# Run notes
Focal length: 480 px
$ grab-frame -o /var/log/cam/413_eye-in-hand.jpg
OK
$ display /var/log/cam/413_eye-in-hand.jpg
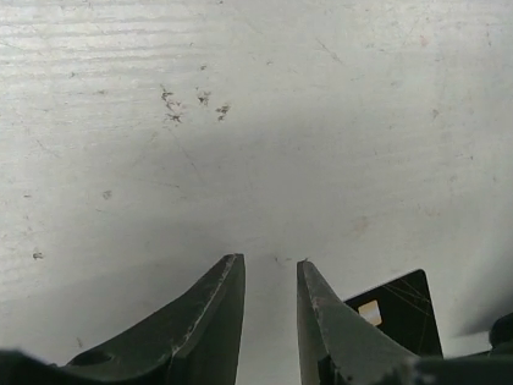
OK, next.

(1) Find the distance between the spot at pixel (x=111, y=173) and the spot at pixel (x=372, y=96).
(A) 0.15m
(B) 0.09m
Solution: B
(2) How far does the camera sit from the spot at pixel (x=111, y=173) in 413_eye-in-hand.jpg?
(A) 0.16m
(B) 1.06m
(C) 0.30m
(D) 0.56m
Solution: A
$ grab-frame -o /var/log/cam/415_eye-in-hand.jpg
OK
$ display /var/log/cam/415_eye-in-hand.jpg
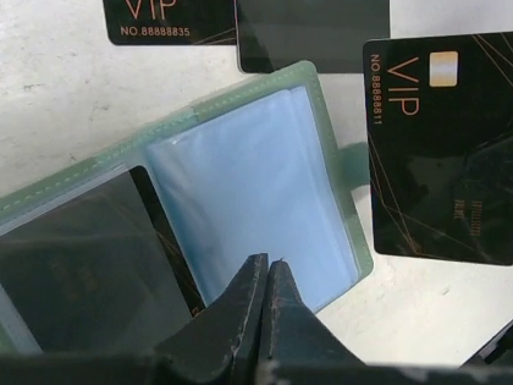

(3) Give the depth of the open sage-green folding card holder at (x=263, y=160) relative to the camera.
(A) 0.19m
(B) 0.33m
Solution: A
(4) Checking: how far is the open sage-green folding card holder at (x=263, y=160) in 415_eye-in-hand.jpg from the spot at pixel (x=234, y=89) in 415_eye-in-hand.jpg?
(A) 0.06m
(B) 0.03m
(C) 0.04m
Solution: B
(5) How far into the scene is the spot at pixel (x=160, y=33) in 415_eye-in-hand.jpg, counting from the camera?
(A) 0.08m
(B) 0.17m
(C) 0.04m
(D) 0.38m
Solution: B
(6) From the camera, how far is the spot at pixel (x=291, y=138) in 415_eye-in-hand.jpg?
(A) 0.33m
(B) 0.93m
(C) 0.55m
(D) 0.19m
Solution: D
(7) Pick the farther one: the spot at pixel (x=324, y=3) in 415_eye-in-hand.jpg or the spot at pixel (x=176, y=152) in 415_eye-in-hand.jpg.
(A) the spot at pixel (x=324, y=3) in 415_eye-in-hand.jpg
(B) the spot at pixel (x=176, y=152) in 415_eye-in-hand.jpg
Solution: A
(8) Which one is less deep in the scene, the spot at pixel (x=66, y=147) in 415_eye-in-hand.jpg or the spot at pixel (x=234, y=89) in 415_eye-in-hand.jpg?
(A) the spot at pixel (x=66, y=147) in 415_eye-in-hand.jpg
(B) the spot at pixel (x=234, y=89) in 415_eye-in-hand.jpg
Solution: A
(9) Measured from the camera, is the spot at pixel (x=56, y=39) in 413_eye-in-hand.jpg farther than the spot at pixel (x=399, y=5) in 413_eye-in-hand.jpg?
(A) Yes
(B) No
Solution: B
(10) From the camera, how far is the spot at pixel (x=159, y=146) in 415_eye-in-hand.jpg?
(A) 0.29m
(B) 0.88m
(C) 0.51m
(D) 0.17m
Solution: D
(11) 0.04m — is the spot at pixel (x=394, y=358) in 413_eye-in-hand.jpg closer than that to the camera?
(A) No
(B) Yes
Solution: A
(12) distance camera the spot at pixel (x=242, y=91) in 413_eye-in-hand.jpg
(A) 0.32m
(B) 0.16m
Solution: B
